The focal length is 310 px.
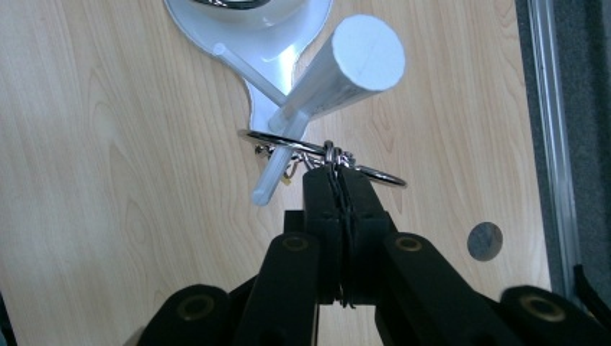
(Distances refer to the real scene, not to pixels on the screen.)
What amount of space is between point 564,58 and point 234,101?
123.3 centimetres

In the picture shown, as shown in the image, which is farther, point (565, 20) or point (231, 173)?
point (565, 20)

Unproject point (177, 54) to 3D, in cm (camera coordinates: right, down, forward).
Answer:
(-12.6, -11.7, 30.8)

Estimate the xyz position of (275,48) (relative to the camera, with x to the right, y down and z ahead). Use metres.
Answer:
(-0.030, -0.127, 0.319)

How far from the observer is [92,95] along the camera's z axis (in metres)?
0.297

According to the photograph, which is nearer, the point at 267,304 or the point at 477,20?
the point at 267,304

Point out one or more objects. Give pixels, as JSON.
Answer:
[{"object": "key ring", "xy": [324, 154]}]

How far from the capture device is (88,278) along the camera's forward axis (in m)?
0.307

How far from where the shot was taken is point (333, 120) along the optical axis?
0.340 meters

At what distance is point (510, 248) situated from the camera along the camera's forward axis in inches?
15.40

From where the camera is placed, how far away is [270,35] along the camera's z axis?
31.7 centimetres

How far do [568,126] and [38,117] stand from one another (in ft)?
4.592

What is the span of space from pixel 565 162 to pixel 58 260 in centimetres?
138.8

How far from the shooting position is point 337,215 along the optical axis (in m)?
0.082

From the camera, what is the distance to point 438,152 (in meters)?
0.365

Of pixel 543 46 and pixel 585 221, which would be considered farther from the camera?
pixel 585 221

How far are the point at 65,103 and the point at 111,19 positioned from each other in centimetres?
9.1

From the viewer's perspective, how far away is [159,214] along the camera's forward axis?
31.5cm
